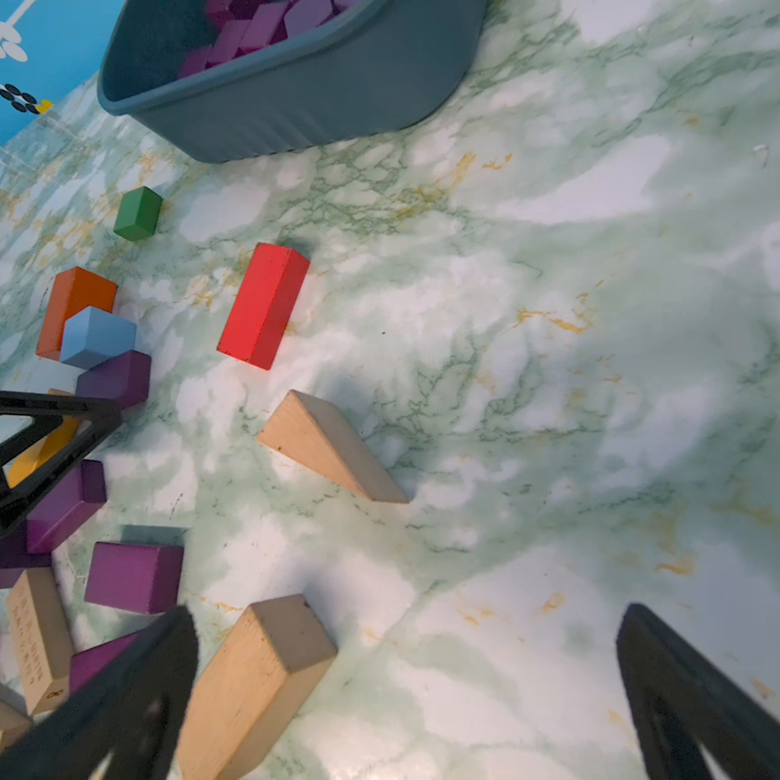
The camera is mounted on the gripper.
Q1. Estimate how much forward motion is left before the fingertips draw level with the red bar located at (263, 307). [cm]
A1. around 15.1 centimeters

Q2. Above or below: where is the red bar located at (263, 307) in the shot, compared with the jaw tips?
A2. above

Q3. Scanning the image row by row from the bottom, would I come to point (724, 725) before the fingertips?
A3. yes

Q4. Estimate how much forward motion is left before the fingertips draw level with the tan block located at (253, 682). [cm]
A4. around 2.9 centimeters

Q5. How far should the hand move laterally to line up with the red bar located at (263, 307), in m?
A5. 0.068 meters left

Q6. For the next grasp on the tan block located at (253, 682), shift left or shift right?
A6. left

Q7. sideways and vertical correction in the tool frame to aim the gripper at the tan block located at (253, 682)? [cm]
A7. 5.0 centimeters left, then 6.7 centimeters down

